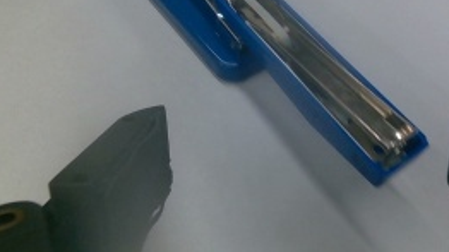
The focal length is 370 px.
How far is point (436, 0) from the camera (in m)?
0.229
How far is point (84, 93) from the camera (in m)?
0.178
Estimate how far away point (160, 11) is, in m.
0.211
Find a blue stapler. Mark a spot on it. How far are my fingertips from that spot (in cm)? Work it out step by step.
Where the fingertips would meet: at (304, 124), depth ≈ 11.2 cm
Blue stapler: at (249, 36), depth ≈ 16.5 cm
Forward = object depth - fingertip depth = 16.5 - 11.2 = 5.3 cm
Right of the fingertips ≈ -2.0 cm
Down from the fingertips ≈ -3.6 cm
Straight-line distance = sqrt(forward^2 + right^2 + down^2) = sqrt(5.3^2 + (-2.0)^2 + (-3.6)^2) = 6.7 cm
